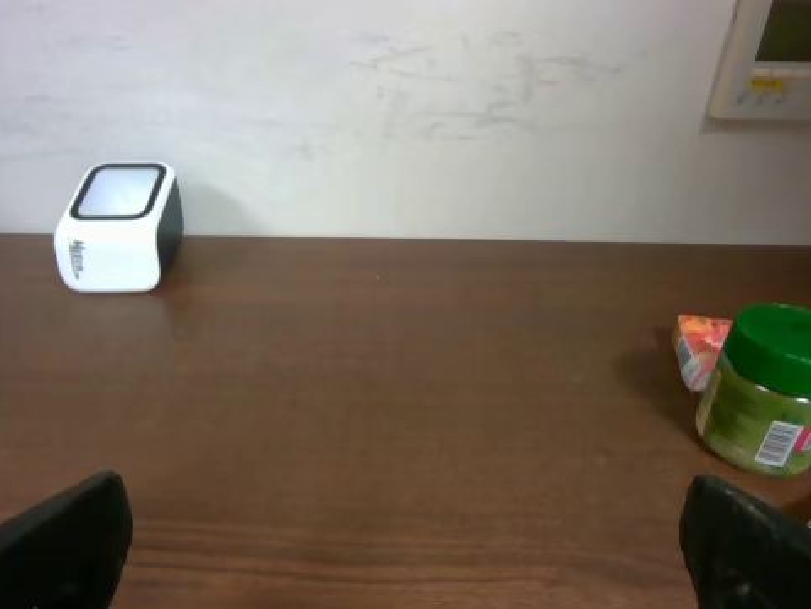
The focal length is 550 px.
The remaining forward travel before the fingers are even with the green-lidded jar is 176 millimetres.
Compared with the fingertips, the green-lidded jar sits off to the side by 205 millimetres to the right.
